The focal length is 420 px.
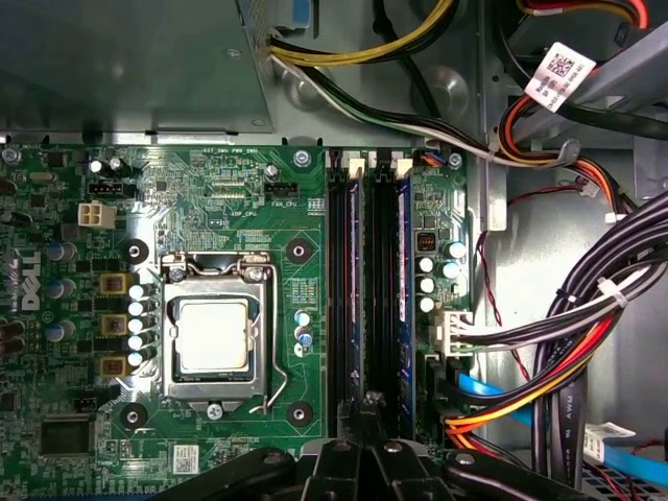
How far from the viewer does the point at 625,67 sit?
11.2 cm

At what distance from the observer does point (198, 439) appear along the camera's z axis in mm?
188

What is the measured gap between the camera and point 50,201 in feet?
0.618

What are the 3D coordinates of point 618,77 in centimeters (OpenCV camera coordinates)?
(8.1, -5.0, 11.5)

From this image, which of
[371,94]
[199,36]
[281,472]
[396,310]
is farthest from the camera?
[371,94]

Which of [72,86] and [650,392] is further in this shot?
[650,392]

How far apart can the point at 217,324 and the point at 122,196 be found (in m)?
0.073

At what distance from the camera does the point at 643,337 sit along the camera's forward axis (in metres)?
0.220

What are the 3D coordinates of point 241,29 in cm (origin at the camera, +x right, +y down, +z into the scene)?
(-2.6, -6.4, 11.5)

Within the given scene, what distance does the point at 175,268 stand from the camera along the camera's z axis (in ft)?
0.613

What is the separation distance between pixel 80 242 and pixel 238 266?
0.074 m

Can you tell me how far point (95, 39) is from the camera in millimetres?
119

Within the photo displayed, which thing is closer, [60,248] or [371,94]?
[60,248]

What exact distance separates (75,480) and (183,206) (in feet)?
0.437

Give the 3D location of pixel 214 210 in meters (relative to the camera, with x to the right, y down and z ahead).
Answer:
(-0.055, -0.021, 0.192)

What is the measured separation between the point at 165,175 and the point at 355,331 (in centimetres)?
11.3

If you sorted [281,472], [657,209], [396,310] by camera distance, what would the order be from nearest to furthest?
[281,472] → [657,209] → [396,310]

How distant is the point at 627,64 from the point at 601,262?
0.224 feet

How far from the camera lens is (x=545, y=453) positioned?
0.485 ft

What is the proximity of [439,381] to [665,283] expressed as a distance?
0.149 m

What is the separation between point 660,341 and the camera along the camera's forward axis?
0.221 m

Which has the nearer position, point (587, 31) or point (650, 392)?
point (587, 31)

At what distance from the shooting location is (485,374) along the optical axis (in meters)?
0.206
